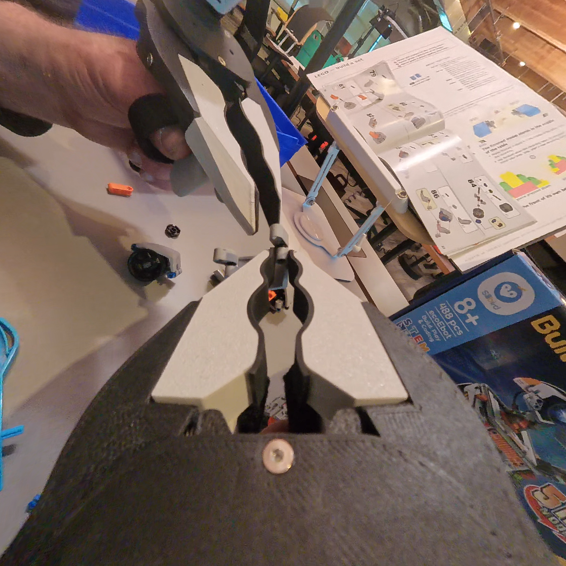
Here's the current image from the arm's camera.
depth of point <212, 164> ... 13.9 cm
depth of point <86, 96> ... 17.3 cm
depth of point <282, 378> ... 28.7 cm
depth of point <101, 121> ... 19.1 cm
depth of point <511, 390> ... 28.0 cm
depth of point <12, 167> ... 23.2 cm
